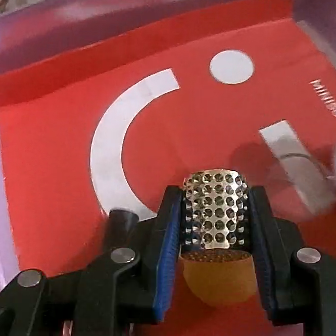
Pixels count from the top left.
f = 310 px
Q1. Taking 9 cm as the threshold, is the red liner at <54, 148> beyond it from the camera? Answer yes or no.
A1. Yes

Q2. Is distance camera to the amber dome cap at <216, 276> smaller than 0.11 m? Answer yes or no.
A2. No

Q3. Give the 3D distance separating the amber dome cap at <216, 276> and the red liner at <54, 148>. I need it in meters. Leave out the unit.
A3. 0.128

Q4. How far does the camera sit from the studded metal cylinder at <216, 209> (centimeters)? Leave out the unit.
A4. 10.8

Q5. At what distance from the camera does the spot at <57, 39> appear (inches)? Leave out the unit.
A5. 7.6

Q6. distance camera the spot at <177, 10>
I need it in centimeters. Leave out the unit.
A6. 20.8

